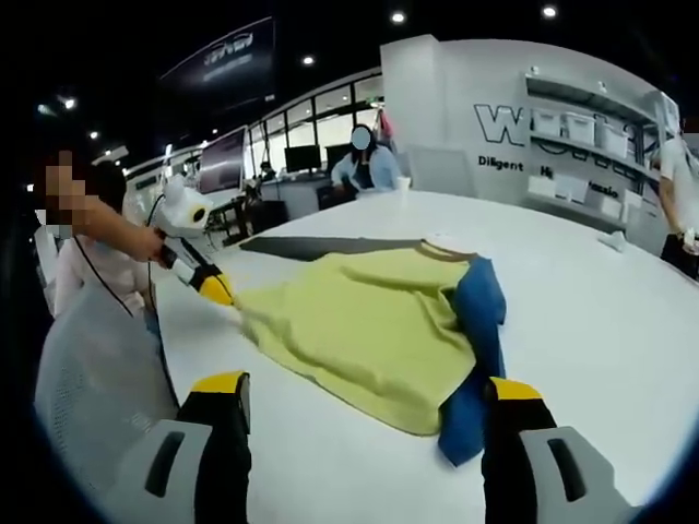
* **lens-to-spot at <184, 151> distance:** 396 cm
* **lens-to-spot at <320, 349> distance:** 25 cm
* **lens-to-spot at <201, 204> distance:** 25 cm
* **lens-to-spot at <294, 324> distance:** 28 cm
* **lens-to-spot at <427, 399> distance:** 17 cm
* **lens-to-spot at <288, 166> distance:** 261 cm
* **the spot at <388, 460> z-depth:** 14 cm
